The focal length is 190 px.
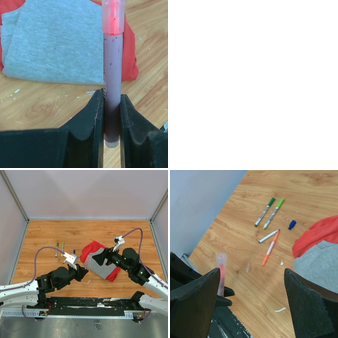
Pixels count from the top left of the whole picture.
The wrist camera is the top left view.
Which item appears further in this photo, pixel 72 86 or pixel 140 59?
pixel 140 59

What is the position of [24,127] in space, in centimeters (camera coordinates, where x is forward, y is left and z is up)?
(31.6, 9.0, -6.7)

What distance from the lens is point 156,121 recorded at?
1.242ft

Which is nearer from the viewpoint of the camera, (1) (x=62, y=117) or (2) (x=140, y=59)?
(1) (x=62, y=117)

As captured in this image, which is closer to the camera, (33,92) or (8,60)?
(8,60)

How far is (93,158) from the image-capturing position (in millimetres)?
77

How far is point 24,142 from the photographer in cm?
3.6

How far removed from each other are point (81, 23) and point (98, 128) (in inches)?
12.01

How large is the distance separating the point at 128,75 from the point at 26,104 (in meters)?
0.19

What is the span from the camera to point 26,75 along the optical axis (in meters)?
0.33

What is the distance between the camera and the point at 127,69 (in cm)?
36.9

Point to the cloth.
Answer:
(46, 34)

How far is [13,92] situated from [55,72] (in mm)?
73

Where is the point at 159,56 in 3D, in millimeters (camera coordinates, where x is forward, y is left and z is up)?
(441, -180, 66)

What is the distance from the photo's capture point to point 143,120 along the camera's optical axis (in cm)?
9.0

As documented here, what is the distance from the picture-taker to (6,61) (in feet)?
1.02

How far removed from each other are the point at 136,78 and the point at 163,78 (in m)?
0.07

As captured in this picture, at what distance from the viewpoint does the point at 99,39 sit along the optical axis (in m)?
0.37
